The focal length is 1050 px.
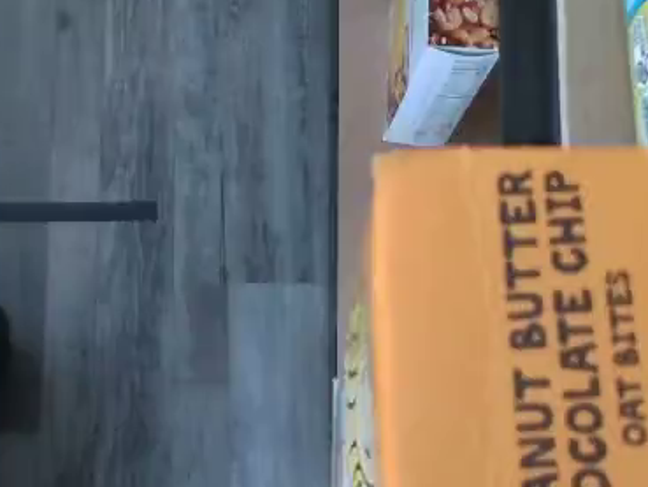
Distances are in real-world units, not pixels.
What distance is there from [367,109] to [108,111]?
263 mm

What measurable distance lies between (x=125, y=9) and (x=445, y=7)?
408 mm

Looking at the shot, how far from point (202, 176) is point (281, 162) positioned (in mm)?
79

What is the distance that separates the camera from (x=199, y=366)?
3.261 feet

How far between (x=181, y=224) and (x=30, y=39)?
0.244 metres

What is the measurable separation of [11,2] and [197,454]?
0.491 meters

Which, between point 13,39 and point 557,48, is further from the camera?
point 13,39

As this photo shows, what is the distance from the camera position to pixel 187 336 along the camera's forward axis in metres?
1.001

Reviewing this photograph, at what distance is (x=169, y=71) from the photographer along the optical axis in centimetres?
107.5

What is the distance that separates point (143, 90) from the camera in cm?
106.8

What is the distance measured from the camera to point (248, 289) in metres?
1.018

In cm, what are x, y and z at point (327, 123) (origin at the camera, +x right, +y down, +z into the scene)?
(0.3, -11.9, 107.0)

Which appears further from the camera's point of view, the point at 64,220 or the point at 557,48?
the point at 64,220

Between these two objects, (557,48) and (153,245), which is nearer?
(557,48)

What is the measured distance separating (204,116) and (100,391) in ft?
0.951

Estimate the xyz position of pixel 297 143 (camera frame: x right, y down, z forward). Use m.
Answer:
(-0.026, -0.099, 1.063)

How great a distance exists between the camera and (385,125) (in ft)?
3.208

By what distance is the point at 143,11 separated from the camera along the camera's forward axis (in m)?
1.091

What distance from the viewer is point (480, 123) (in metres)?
0.990

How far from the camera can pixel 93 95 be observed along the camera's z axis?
41.87 inches

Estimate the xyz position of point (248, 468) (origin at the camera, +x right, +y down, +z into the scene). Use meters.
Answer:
(-0.070, 0.209, 0.970)
